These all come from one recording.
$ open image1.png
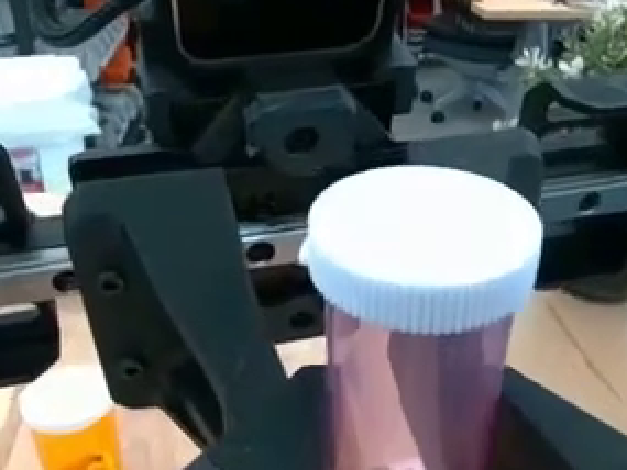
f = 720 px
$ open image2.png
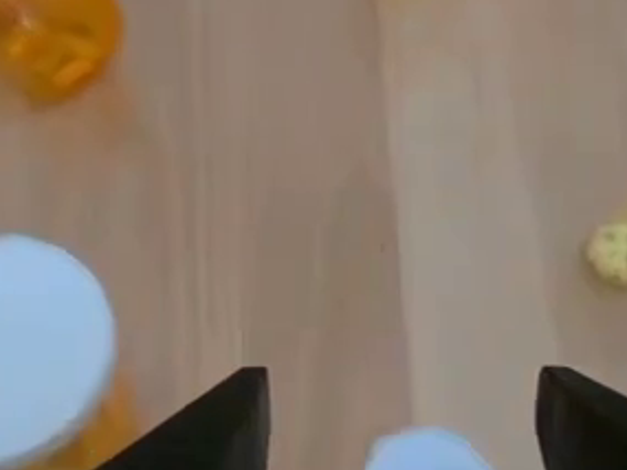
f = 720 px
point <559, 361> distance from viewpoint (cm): 20.7
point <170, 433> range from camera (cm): 7.9
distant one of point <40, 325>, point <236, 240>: point <236, 240>
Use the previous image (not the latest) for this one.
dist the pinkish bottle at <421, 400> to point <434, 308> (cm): 1.4
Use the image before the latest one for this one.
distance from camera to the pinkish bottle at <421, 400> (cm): 8.0
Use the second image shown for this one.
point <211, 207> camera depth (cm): 22.4
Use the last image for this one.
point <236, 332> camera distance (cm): 20.4
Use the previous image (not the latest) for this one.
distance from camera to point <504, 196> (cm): 8.3
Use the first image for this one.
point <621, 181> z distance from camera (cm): 16.9
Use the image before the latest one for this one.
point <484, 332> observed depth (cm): 7.6
